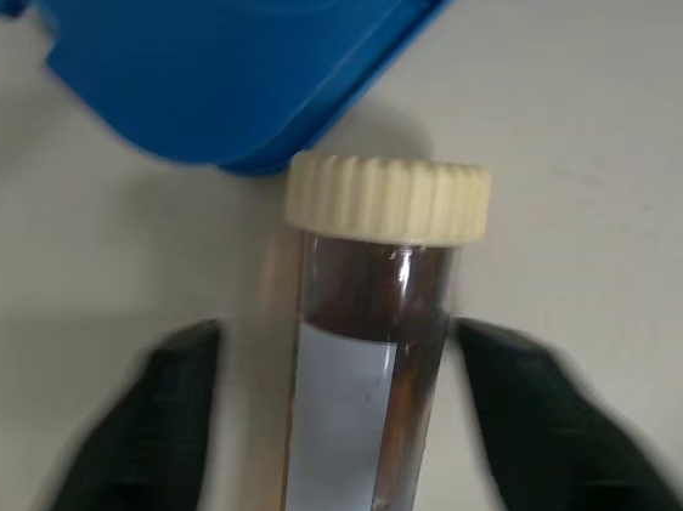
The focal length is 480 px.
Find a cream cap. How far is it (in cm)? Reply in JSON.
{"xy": [346, 197], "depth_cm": 7.7}
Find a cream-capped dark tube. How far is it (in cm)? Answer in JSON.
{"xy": [382, 223], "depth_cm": 7.7}
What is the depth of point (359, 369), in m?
0.085
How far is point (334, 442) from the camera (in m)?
0.090
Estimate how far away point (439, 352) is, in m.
0.093
